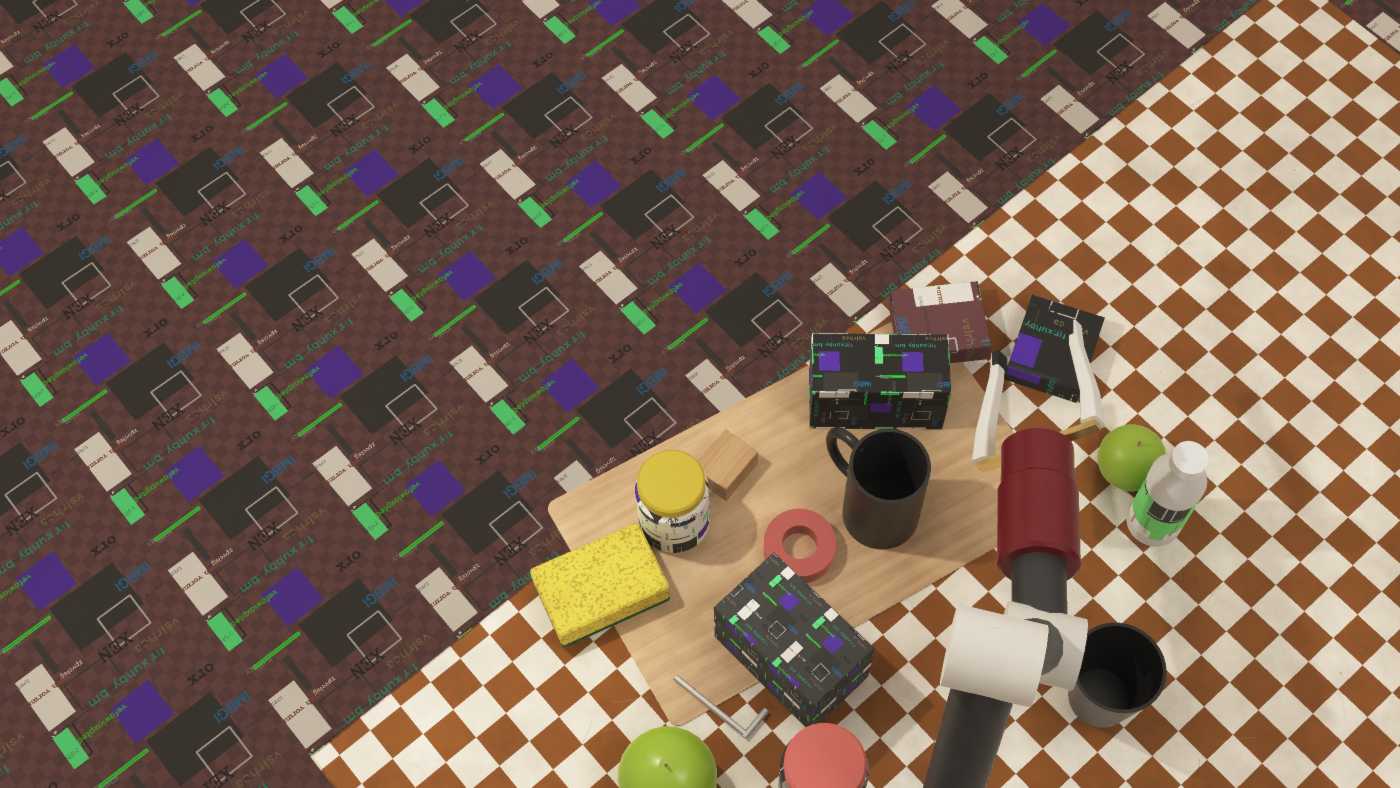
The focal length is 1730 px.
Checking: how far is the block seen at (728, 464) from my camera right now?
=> 1.57 metres
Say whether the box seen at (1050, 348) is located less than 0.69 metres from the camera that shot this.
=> nope
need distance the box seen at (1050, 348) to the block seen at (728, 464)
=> 0.32 metres
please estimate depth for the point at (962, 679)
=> 1.11 metres
